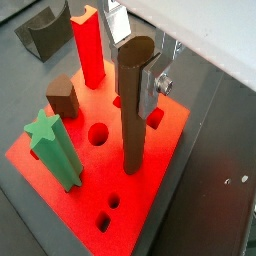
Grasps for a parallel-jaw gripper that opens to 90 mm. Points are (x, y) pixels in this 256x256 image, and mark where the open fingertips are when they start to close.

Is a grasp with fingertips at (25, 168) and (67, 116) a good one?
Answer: Yes

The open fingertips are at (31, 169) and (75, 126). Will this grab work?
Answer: Yes

